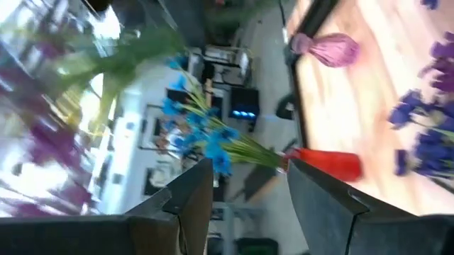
- If you stood opposite the camera facing the lens, which side is the purple vase at (326, 48) on, right or left?
= left
- To tow the red vase at (323, 163) toward the nearer side edge of the picture, do you pull it right?
= yes
- In image coordinates where y increases downward, which object has the bigger y value: the red vase at (323, 163) or the purple vase at (326, 48)?
= the red vase
